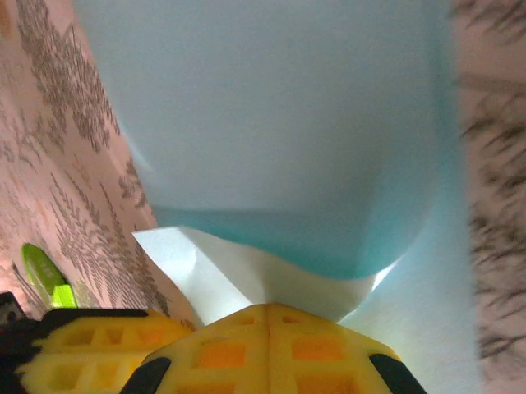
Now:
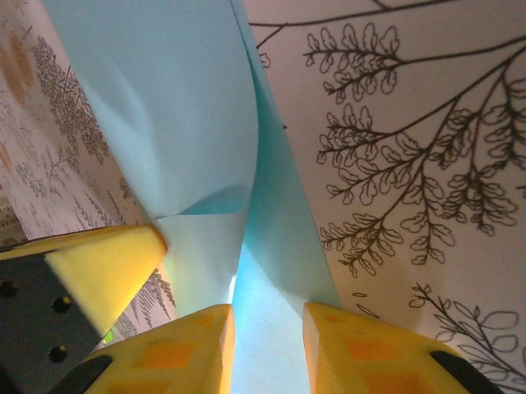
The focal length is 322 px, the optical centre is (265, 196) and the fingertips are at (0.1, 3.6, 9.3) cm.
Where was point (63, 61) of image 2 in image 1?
[61, 20]
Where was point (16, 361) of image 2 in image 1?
out of view
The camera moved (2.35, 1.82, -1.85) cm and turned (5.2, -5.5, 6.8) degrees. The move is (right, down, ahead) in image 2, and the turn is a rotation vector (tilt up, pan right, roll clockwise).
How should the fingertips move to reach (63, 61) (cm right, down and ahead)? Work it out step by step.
Same point in image 1: (61, 20)
Lens distortion: small
Corrected for the turn = (61, 20) rotated by (-5.2, 5.5, -6.8) degrees = (93, 85)
Parallax in x = 93 - 63 = 30 px
Pixels from centre = 93 - 265 = -172 px
Depth = (focal length × move right - pixels from centre × move ahead) / parallax = (322 × 2.35 - (-172) × (-1.85)) / 30 = (756.7 - 318.2) / 30 = 438.5 / 30 = 14.6 cm
Right of the camera ≈ -9.3 cm
Down from the camera ≈ -6.2 cm
From the fingertips = (right, down, depth) - fingertips = (-9.3, -6.2, 14.6) - (0.1, 3.6, 9.3) = (-9.4, -9.8, 5.3) cm
Between the fingers? no
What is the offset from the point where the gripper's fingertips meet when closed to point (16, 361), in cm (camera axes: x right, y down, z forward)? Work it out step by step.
Same point in image 1: out of view, so can't triangulate
Estimated depth ≈ 10.7 cm
Right of the camera ≈ -8.4 cm
Down from the camera ≈ 5.6 cm
From the fingertips = (right, down, depth) - fingertips = (-8.4, 5.6, 10.7) - (0.1, 3.6, 9.3) = (-8.5, 2.0, 1.4) cm
Between the fingers? no
